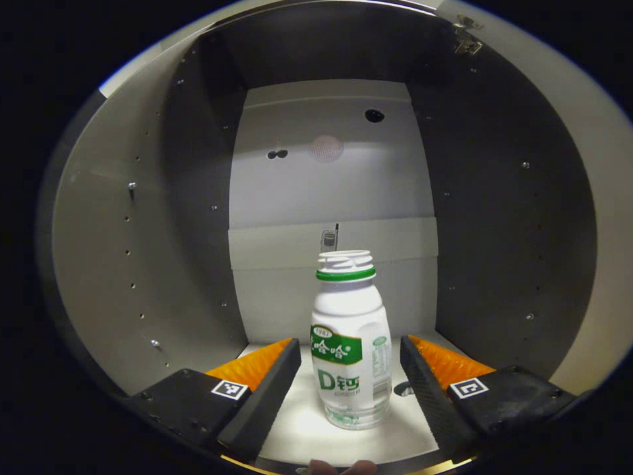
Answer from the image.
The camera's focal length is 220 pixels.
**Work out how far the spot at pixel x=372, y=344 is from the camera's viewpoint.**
Maybe 11.6cm.

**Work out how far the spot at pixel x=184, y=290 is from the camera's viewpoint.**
Maybe 20.6cm.

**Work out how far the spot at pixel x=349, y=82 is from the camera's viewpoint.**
Maybe 34.5cm.

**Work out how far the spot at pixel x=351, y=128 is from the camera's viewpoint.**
Maybe 34.1cm.

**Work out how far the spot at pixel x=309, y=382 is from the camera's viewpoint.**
Maybe 22.7cm.

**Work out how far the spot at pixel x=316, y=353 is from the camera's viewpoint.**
Maybe 12.6cm.

